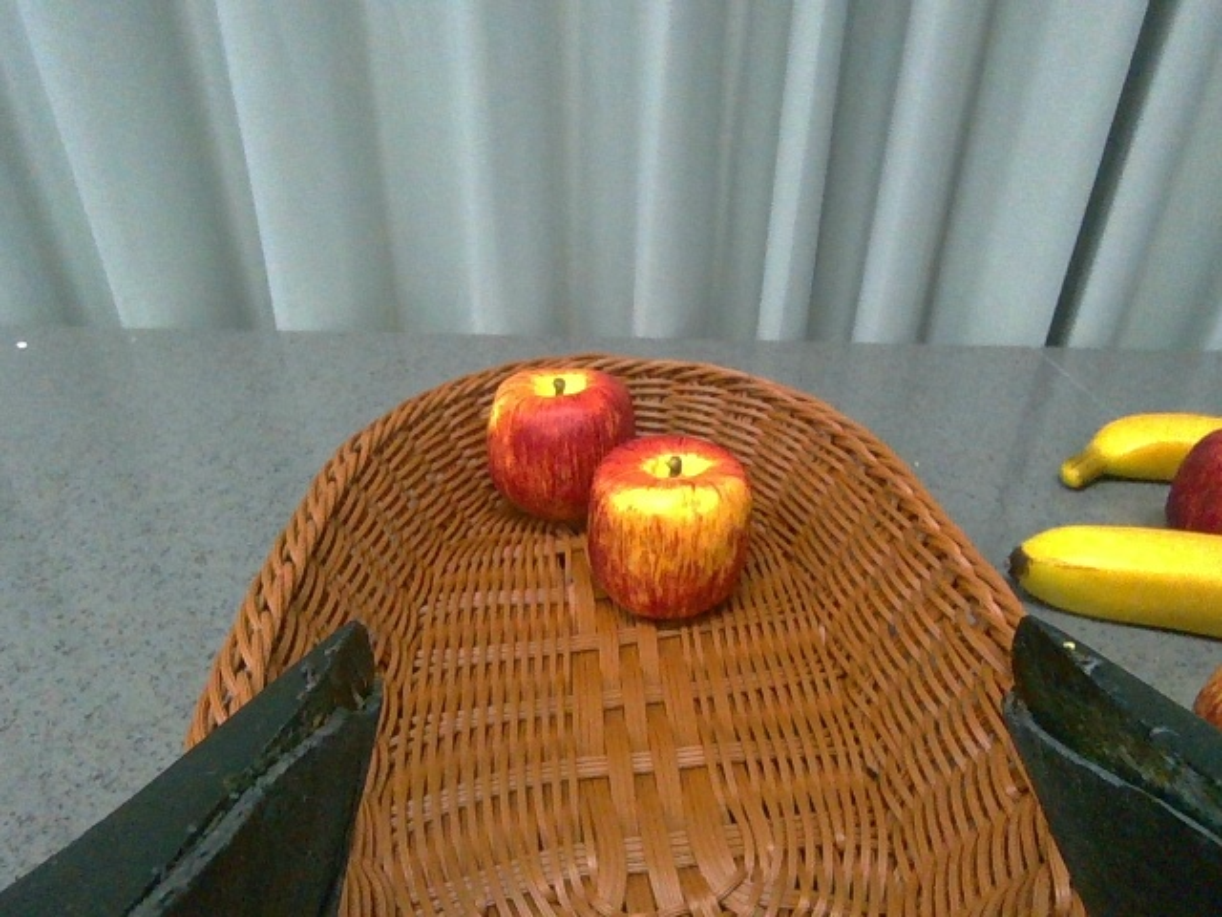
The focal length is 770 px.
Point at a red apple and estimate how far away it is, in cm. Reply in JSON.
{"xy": [1194, 501], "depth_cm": 35.7}
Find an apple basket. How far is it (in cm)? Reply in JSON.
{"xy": [795, 749], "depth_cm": 25.6}
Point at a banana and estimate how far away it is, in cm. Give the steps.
Location: (1142, 447)
Edges: (1138, 416), (1143, 478)
Span in the image = √((1143 - 1138)² + (478 - 416)²) = 62 px
Physical span ≈ 3.7 cm
Depth = focal length · physical span / span in the image = 770 · 3.7 / 62 = 46.0 cm
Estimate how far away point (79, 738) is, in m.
0.272
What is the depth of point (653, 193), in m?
0.584
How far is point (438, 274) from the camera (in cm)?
63.5
